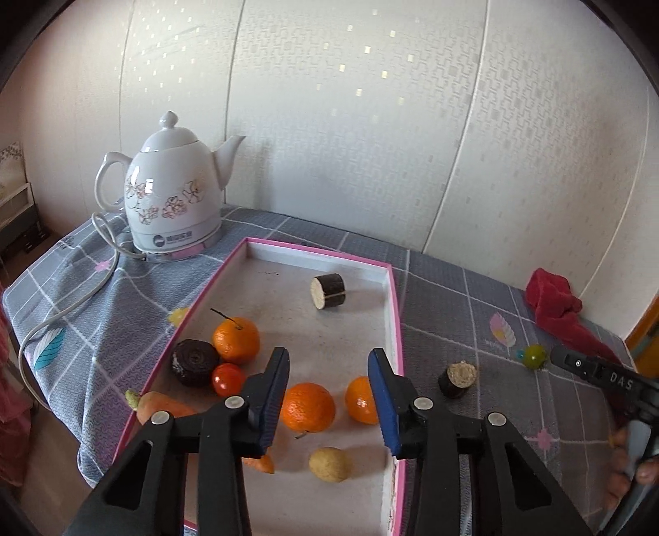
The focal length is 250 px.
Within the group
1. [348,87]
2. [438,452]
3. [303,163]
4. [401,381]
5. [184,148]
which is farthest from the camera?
[303,163]

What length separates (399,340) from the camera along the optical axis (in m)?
0.213

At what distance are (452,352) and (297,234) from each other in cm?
27.5

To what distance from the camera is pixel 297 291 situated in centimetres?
28.6

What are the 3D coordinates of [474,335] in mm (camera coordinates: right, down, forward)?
(183, 60, 273)

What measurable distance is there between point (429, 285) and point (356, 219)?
16.4 centimetres

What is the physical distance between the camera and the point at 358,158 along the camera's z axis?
0.351 meters

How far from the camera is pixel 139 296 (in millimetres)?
232

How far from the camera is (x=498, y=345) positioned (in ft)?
0.865

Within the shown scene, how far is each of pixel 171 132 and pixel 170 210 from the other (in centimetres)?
11.0

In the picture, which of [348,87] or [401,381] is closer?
[401,381]

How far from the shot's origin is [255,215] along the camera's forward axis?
1.368ft

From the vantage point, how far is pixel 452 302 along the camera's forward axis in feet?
1.038

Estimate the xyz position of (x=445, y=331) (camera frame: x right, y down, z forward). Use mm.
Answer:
(139, 52, 273)

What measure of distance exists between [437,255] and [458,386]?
0.890 ft

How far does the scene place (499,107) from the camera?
23.2 centimetres

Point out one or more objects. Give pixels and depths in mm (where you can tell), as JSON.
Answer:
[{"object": "pale potato", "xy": [330, 464], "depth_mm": 132}, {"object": "small red tomato", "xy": [227, 379], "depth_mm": 164}, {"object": "pink-rimmed tray", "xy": [394, 313], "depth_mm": 241}, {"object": "carrot", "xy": [163, 406]}, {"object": "white flowered kettle", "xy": [175, 198], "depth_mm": 254}]

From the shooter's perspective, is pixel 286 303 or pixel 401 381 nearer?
pixel 401 381
